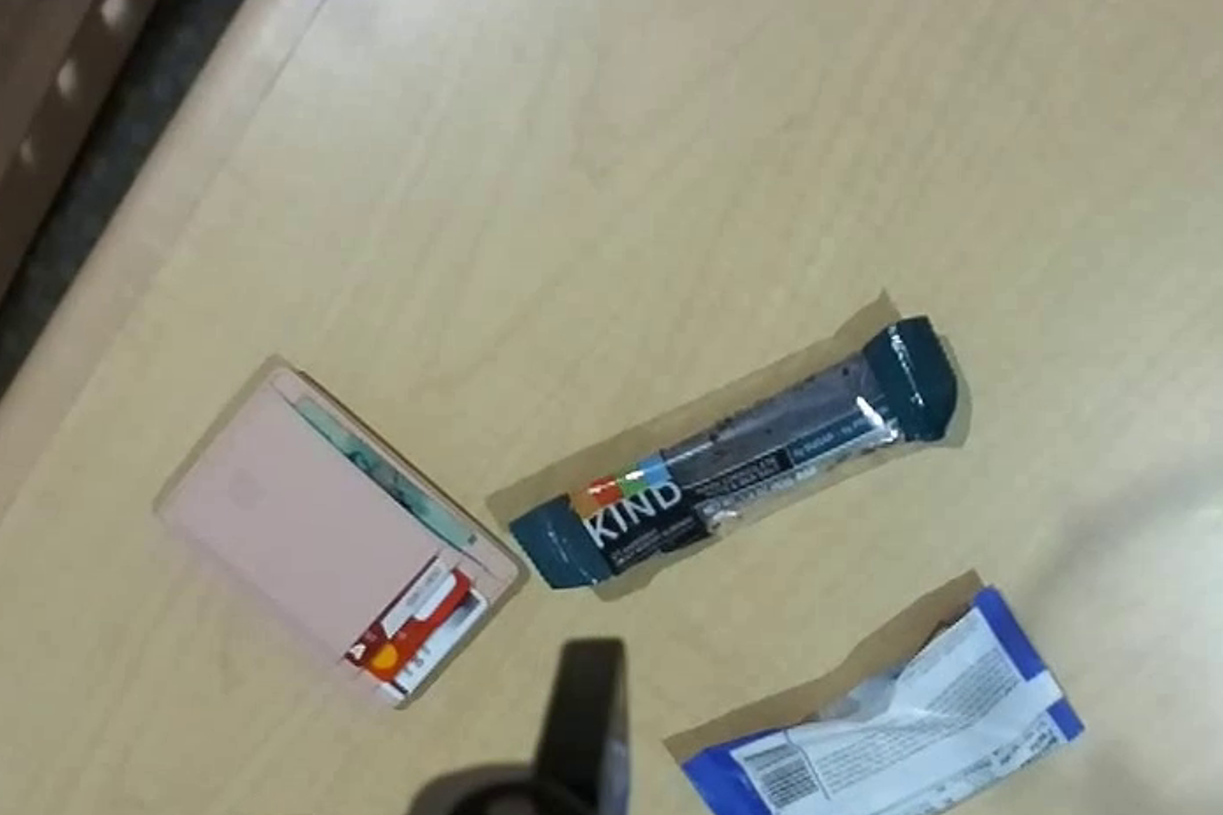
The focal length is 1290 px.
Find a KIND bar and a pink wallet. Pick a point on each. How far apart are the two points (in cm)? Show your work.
KIND bar: pixel (870, 404), depth ≈ 44.7 cm
Pink wallet: pixel (292, 496), depth ≈ 46.3 cm
Gap across the image ≈ 20.9 cm
Depth gap = 46.3 - 44.7 = 1.6 cm
Straight-line distance = √(gap across the image² + depth gap²) = √(20.9² + 1.6²) = 21.0 cm
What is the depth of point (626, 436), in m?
0.468
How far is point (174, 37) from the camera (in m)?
0.754
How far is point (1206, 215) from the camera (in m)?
0.447
